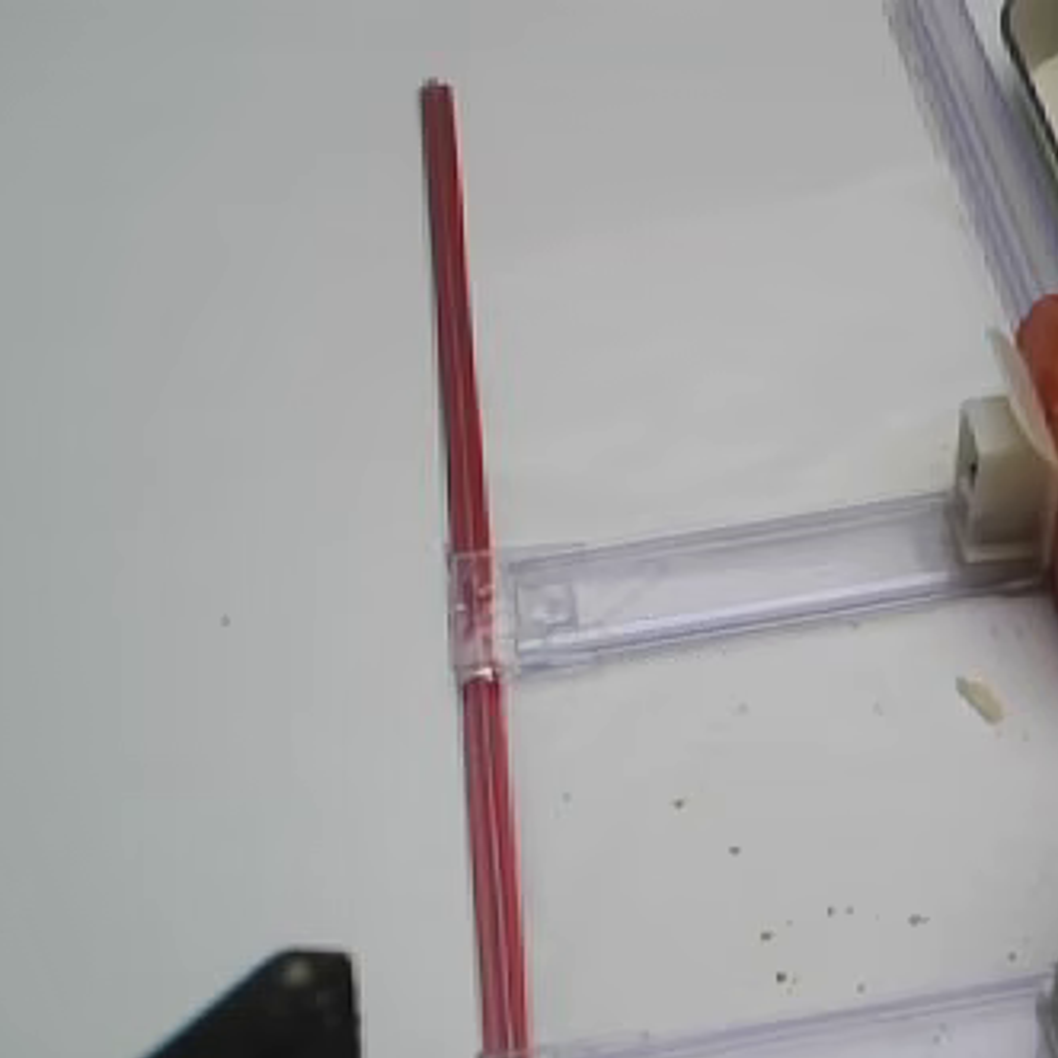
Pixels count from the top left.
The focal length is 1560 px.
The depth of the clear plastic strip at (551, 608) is 40.9 centimetres.
